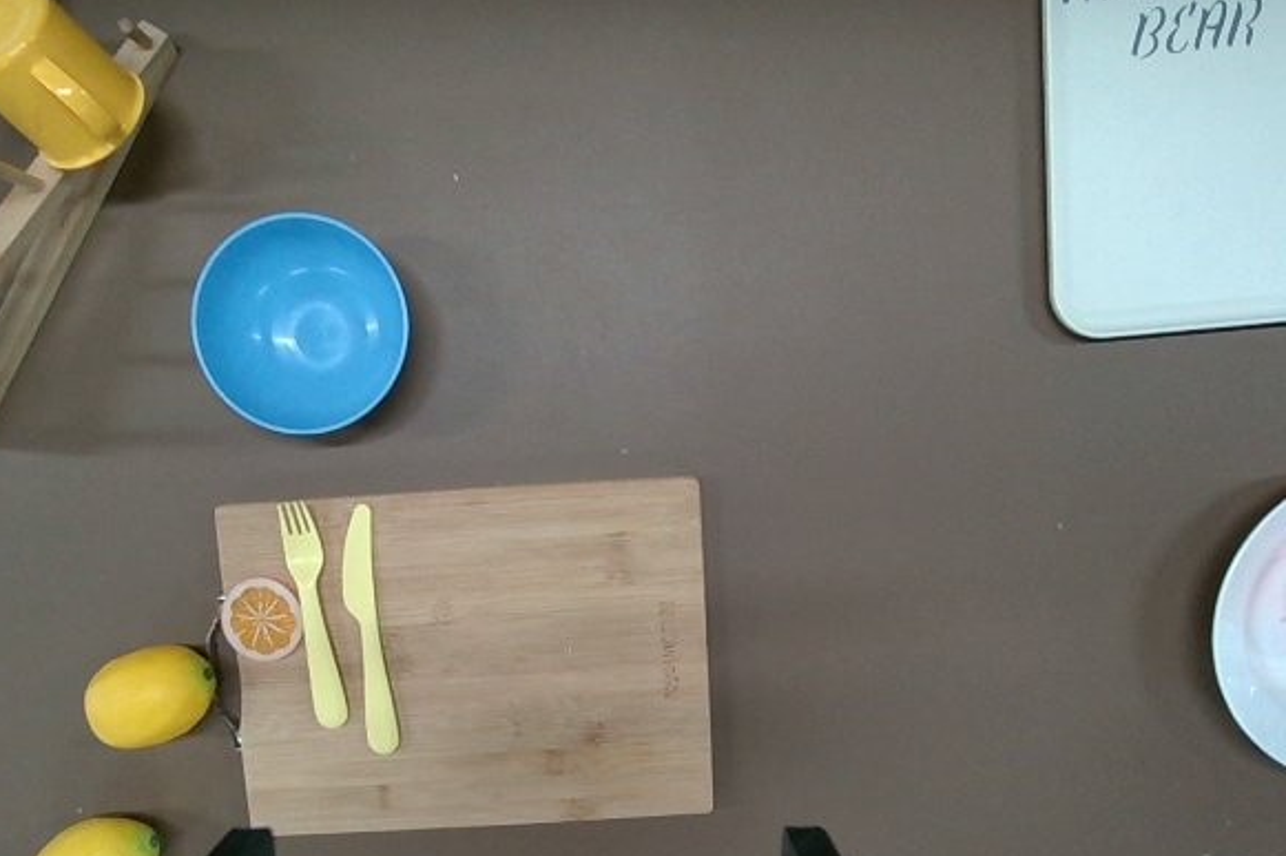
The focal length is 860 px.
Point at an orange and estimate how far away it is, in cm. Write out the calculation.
Position in the image: (260, 607)
Edge pixels: (262, 578), (262, 660)
Size in pixels = 660 - 578 = 82 px
Actual size ≈ 5.6 cm
Distance = focal length · actual size / size in pixels = 860 · 5.6 / 82 = 58.7 cm
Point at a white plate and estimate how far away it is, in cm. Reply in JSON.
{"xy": [1249, 622], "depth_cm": 58.4}
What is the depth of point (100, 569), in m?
0.59
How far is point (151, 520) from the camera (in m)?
0.59
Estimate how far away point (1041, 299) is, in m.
0.58
